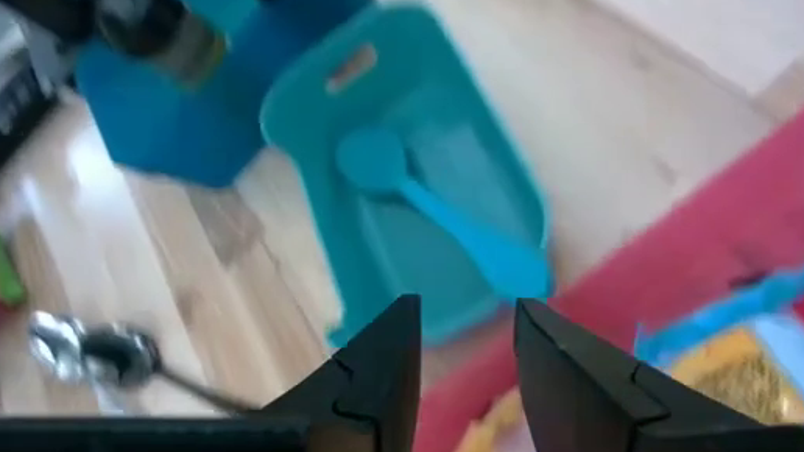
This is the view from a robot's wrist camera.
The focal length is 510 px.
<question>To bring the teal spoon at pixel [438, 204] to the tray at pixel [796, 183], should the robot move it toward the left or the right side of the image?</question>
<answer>Right</answer>
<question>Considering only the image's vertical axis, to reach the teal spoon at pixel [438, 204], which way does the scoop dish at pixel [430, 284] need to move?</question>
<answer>Up</answer>
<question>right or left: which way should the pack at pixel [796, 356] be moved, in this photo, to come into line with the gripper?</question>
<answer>Left</answer>
